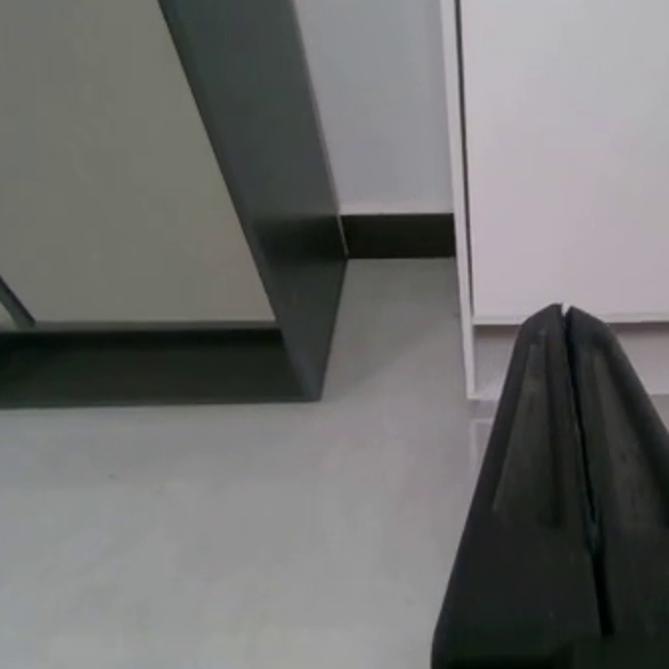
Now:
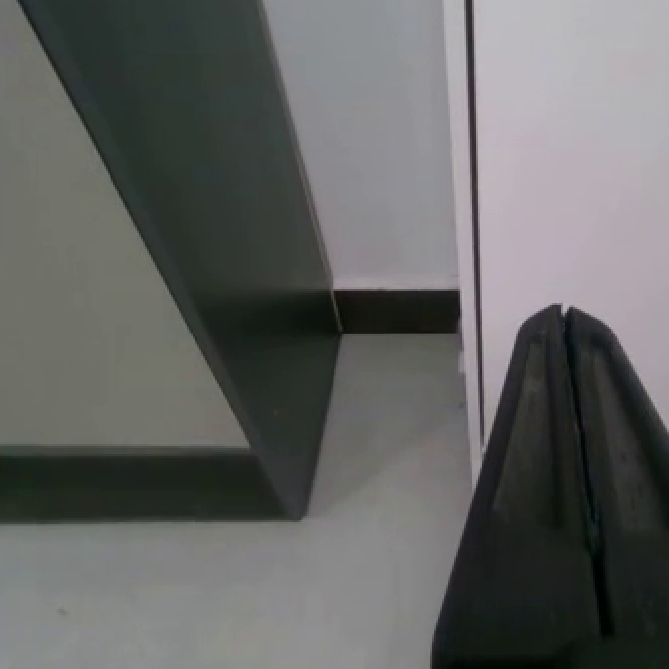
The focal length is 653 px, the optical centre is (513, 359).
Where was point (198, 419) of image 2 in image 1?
[233, 292]
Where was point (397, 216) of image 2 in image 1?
[396, 143]
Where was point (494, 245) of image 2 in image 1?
[477, 116]
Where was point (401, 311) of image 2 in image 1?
[400, 236]
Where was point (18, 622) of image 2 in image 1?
[77, 485]
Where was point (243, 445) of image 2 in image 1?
[270, 320]
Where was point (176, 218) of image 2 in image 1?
[223, 101]
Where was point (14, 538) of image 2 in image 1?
[68, 423]
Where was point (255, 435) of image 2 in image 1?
[281, 309]
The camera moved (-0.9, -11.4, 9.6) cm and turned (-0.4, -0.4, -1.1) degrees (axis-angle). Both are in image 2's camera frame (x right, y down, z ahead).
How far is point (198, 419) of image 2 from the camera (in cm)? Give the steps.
Same point in image 1: (233, 292)
Lens distortion: small
Corrected for the turn = (233, 292) rotated by (0.4, 0.4, 1.1) degrees = (240, 282)
Disparity in y = 282 - 419 = -137 px
Pixels from centre = 282 - 359 = -77 px
Depth = (focal length * move down - pixels from centre * move ahead) / disparity = (653 * (-11.4) - (-77) * 9.6) / (-137) = (-7444.2 - (-739.2)) / (-137) = -6705 / (-137) = 48.9 cm
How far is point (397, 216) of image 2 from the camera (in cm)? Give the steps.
Same point in image 1: (396, 143)
Lens distortion: small
Corrected for the turn = (396, 143) rotated by (0.4, 0.4, 1.1) degrees = (405, 136)
Disparity in y = 136 - 216 = -80 px
Pixels from centre = 136 - 359 = -223 px
Depth = (focal length * move down - pixels from centre * move ahead) / disparity = (653 * (-11.4) - (-223) * 9.6) / (-80) = (-7444.2 - (-2140.8)) / (-80) = -5303.4 / (-80) = 66.3 cm
